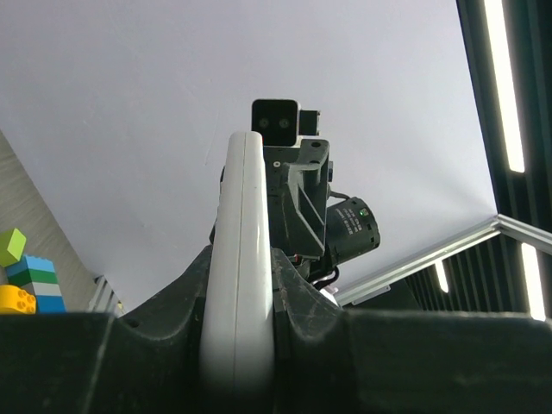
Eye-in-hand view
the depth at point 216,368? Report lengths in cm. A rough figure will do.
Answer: around 8 centimeters
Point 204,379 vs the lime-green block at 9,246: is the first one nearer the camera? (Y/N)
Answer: Y
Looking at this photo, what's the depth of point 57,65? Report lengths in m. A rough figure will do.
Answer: around 0.65 meters
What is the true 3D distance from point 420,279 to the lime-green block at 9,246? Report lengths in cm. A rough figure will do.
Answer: around 438 centimeters
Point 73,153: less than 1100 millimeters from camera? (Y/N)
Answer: Y
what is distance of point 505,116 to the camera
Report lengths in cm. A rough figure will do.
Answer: around 239 centimeters
